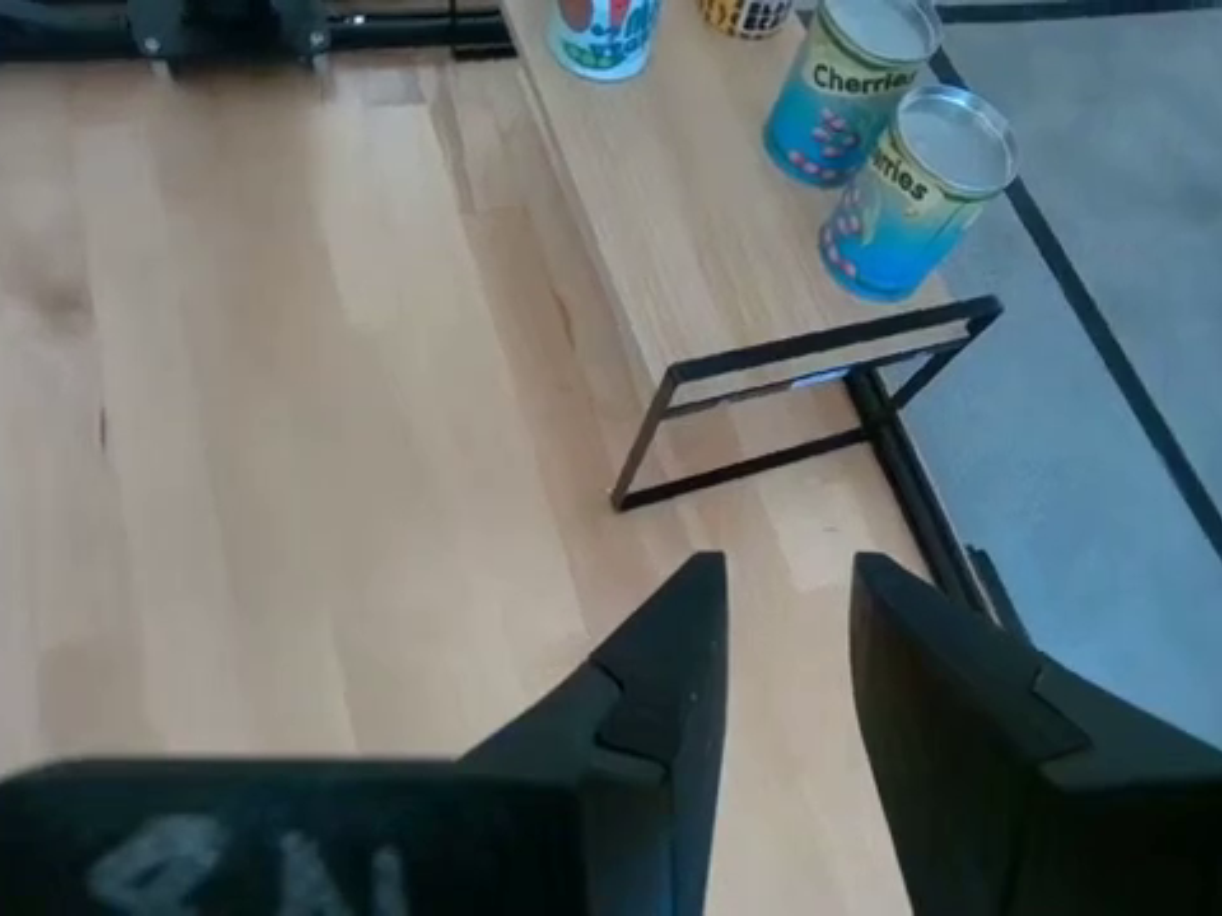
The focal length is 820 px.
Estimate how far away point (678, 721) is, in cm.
6.4
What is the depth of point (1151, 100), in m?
2.453
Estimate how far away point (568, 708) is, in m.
0.064
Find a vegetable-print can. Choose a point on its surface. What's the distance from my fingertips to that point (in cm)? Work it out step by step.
Where the fingertips would meet: pixel (775, 590), depth ≈ 10.9 cm
Vegetable-print can: pixel (599, 59), depth ≈ 47.7 cm
Forward = object depth - fingertip depth = 47.7 - 10.9 = 36.8 cm
Right of the fingertips ≈ -6.7 cm
Down from the fingertips ≈ -24.7 cm
Total distance = √(forward² + right² + down²) = √(36.8² + (-6.7)² + (-24.7)²) = 44.8 cm
